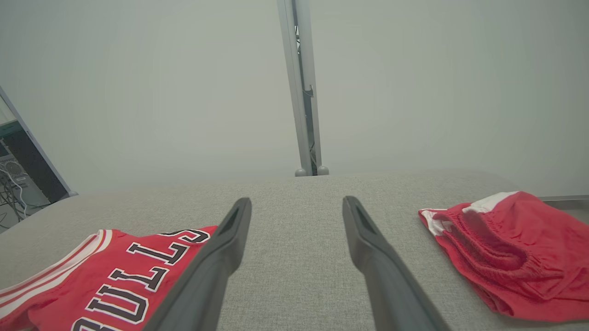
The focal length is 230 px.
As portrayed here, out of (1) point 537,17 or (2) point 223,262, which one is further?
(1) point 537,17

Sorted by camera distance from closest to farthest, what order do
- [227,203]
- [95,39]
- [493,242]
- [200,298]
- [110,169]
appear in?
[200,298] → [493,242] → [227,203] → [95,39] → [110,169]

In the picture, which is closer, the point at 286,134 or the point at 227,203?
the point at 227,203

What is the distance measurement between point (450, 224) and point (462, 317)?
0.336 ft

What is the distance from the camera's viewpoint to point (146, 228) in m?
0.371

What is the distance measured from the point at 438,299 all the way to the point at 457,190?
22.1 cm

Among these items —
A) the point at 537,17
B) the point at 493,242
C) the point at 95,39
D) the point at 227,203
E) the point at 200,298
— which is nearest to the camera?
the point at 200,298

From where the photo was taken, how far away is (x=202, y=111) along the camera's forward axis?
69.9 centimetres

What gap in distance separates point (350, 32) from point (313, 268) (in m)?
0.583

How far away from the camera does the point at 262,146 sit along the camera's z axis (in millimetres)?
744

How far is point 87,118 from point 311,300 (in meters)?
0.935

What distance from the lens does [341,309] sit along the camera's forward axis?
0.218 m

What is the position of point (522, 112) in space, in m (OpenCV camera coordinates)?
(0.641, -0.201, 0.605)

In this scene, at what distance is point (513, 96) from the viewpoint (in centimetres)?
58.9

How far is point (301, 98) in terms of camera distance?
664 millimetres

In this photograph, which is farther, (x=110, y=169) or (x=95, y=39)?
(x=110, y=169)

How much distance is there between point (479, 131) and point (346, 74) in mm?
425

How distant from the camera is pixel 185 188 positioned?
1.644 ft

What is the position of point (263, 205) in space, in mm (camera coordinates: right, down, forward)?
(-53, 36, 387)

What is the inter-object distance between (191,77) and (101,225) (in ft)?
1.524

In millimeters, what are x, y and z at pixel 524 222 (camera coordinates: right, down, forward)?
(241, 40, 226)

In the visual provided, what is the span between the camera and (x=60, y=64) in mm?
651

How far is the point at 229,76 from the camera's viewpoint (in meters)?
0.644
